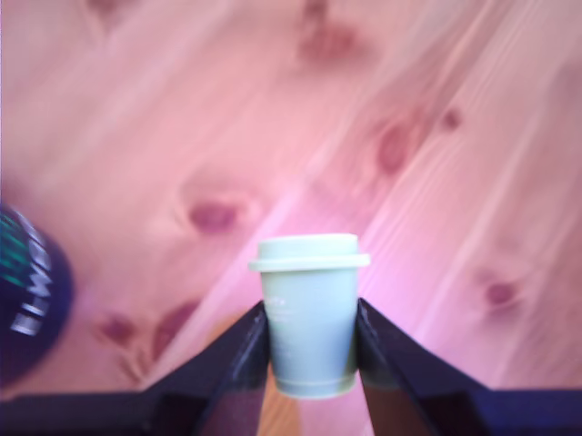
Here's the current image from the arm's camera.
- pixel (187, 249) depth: 0.197m
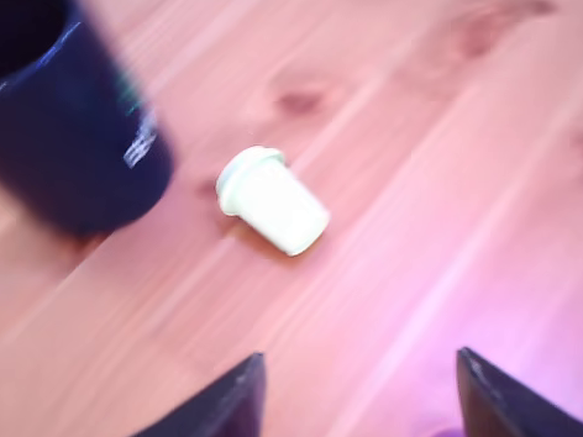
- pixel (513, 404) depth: 0.093m
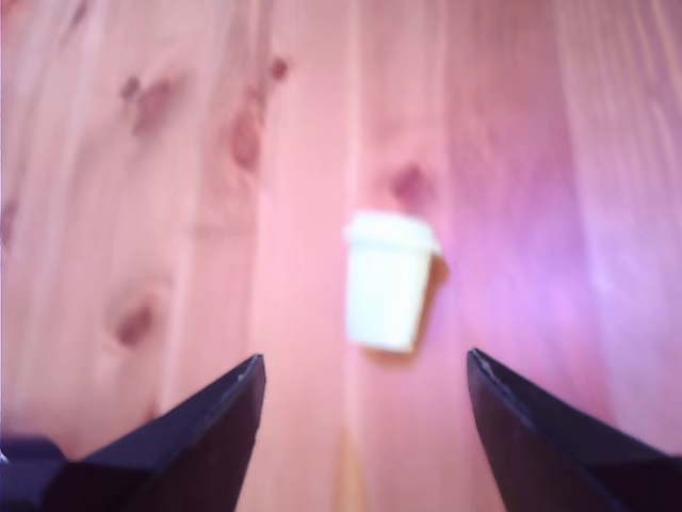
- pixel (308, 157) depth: 0.229m
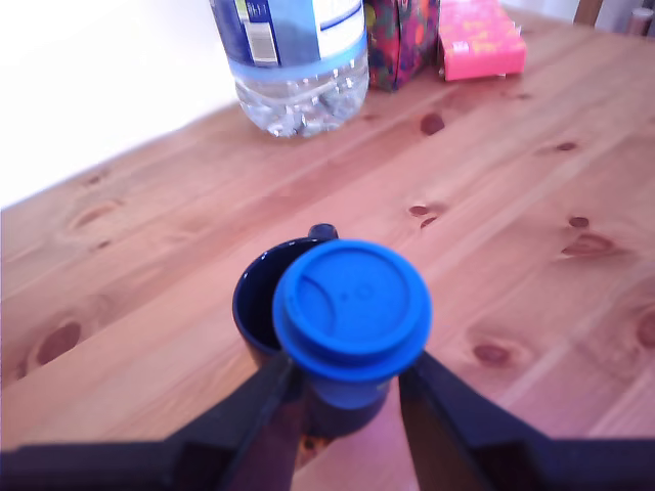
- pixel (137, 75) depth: 0.513m
